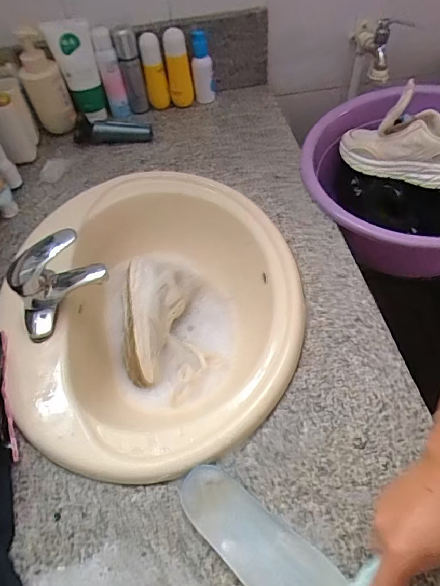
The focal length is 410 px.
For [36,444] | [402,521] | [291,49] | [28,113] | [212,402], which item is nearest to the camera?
[402,521]

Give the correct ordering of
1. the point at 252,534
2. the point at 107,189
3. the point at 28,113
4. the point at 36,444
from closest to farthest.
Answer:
the point at 252,534 → the point at 36,444 → the point at 107,189 → the point at 28,113

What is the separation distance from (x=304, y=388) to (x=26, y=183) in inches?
25.89

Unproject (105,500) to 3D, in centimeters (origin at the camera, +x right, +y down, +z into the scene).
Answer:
(-13.2, 23.8, 47.2)

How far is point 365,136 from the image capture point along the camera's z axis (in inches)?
32.33

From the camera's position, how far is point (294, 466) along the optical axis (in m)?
0.481

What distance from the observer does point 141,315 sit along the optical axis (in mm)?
668

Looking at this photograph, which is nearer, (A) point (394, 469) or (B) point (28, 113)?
(A) point (394, 469)

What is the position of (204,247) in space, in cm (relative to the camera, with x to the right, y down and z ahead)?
(-2.9, -8.5, 76.6)

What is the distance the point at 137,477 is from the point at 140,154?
2.057ft

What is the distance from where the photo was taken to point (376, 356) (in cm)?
55.3

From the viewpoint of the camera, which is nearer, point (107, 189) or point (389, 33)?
point (107, 189)

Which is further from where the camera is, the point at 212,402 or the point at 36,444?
the point at 212,402

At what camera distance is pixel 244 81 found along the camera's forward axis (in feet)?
3.237

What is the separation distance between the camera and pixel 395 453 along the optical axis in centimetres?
48.0

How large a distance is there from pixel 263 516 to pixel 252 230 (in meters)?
0.439

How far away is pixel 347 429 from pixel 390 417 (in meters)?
0.055

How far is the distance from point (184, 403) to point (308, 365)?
205 mm

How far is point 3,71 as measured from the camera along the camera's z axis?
828 mm

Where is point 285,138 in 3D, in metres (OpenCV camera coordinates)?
(0.133, -0.316, 0.844)

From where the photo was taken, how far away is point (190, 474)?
1.530 ft

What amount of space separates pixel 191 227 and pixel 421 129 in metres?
0.441

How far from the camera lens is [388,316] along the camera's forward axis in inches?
30.54
